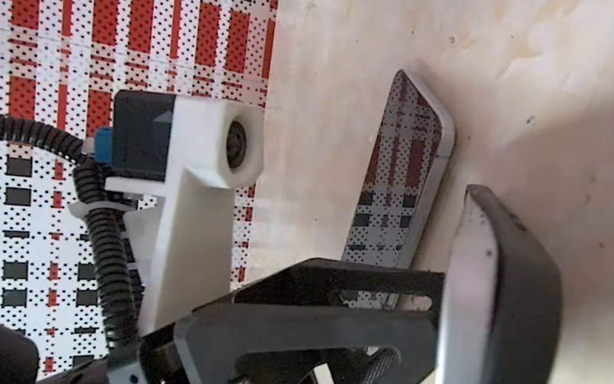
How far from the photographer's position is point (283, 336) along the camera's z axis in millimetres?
164

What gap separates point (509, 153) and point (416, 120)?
2.70 inches

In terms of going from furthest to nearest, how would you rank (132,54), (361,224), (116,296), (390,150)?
(132,54) → (361,224) → (390,150) → (116,296)

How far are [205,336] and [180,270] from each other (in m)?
0.041

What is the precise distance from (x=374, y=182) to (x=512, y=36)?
12.4cm

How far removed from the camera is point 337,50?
0.413 metres

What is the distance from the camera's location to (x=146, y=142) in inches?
8.13

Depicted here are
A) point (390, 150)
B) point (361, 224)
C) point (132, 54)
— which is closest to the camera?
point (390, 150)

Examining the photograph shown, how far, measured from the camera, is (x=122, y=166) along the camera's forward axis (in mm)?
210

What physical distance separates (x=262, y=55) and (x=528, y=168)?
1.798 ft

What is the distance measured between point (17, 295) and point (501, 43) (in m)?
0.641

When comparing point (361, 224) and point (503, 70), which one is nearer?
point (503, 70)

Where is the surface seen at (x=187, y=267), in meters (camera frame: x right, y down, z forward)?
(-0.040, 0.026, 0.204)

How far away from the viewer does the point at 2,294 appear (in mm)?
680

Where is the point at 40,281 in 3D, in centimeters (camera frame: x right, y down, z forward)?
(-29.0, 9.9, 68.6)

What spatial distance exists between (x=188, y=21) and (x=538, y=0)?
0.538 m

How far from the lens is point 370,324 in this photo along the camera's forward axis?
6.35 inches

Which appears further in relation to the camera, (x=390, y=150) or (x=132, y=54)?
(x=132, y=54)

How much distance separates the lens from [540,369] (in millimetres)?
57

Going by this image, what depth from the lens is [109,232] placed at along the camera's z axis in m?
0.207

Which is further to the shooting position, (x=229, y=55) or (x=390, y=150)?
(x=229, y=55)

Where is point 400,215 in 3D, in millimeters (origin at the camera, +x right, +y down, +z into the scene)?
(50, 12, 264)

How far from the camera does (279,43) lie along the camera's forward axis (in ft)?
1.947
